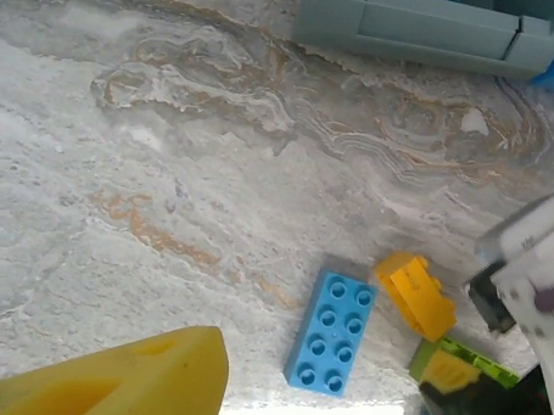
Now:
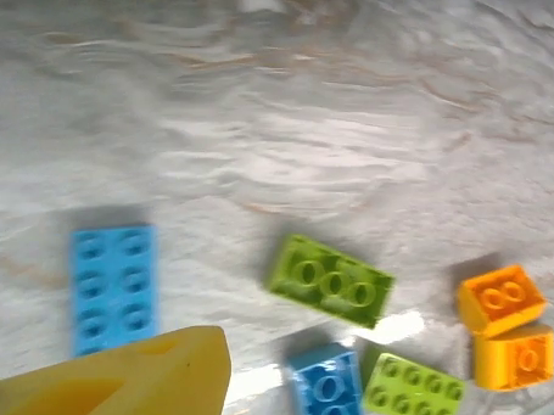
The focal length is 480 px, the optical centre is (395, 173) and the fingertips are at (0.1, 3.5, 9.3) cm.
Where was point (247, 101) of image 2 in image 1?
[446, 199]
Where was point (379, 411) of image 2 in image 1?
out of view
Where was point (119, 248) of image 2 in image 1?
[356, 297]
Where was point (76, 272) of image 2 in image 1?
[322, 302]
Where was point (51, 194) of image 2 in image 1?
[304, 237]
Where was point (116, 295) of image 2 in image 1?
[339, 330]
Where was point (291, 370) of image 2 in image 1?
out of view
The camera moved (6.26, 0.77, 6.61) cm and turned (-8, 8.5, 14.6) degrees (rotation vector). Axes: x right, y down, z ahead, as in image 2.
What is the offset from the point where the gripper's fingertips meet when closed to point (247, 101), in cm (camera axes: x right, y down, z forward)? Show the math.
Same point in image 1: (446, 199)
Lens distortion: small
Corrected for the turn = (446, 199) rotated by (8, -8.5, -14.6) degrees = (372, 128)
Shift in x = 372 - 247 = 125 px
Pixels from centre = 372 - 395 = -23 px
Depth = (focal length · move right - pixels from centre · move ahead) / shift = (480 · 6.26 - (-23) · 6.61) / 125 = (3004.8 - (-152.03)) / 125 = 3156.83 / 125 = 25.3 cm
Right of the camera = (x - centre x) · depth / focal length = (247 - 395) · 25.3 / 480 = -7.8 cm
Down from the camera = (y - centre y) · depth / focal length = (101 - 173) · 25.3 / 480 = -3.8 cm
Offset = (right, down, depth) - fingertips = (-7.8, -3.8, 25.3) - (0.1, 3.5, 9.3) = (-7.9, -7.3, 16.0) cm
Between the fingers? no
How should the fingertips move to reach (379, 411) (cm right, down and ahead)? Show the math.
Same point in image 1: out of view, so can't triangulate
Depth ≈ 25.9 cm
Right of the camera ≈ -0.9 cm
Down from the camera ≈ 13.0 cm
Offset = (right, down, depth) - fingertips = (-0.9, 13.0, 25.9) - (0.1, 3.5, 9.3) = (-1.0, 9.5, 16.6) cm
Between the fingers? no
